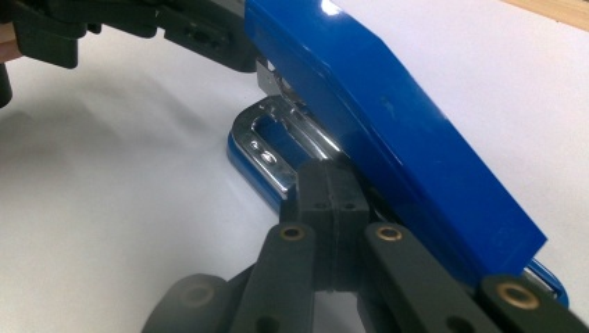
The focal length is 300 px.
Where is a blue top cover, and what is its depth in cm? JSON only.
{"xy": [406, 147], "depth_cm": 7.6}
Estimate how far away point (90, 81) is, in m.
0.176
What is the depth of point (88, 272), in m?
0.111
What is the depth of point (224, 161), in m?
0.139
